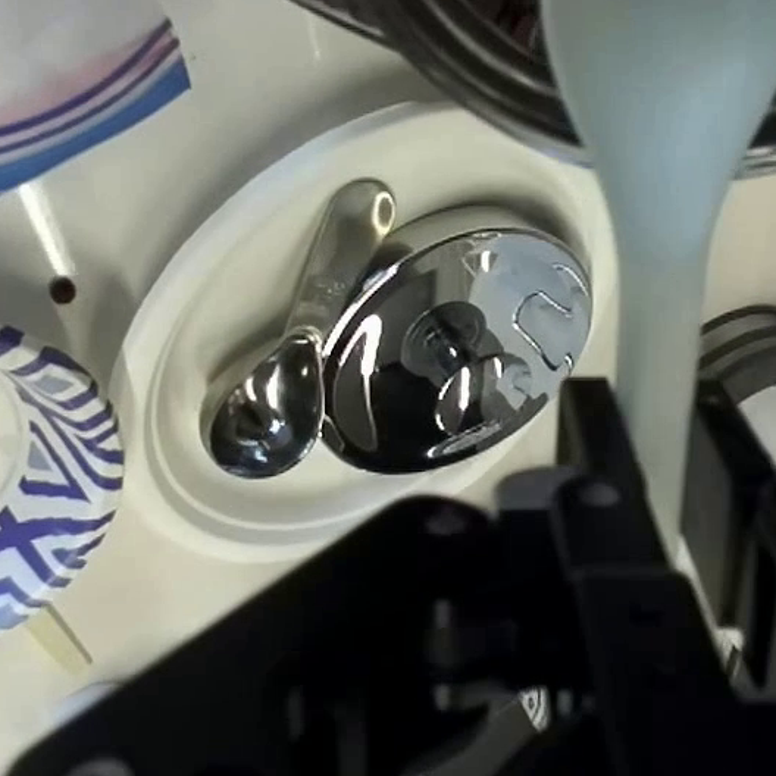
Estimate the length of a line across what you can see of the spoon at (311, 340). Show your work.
Actual size ≈ 11.4 cm
Edges: (230, 472), (395, 204)
Size in the image = sqrt((395 - 230)^2 + (472 - 204)^2) = 315 px
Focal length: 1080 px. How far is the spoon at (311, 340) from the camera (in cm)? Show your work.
Distance from the camera = focal length * actual size / size in the image = 1080 * 11.4 / 315 = 39.1 cm
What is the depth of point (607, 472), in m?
0.134
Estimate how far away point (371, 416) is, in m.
0.428
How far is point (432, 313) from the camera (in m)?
0.414
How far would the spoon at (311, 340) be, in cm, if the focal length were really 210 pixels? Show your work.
Distance from the camera = focal length * actual size / size in the image = 210 * 11.4 / 315 = 7.6 cm
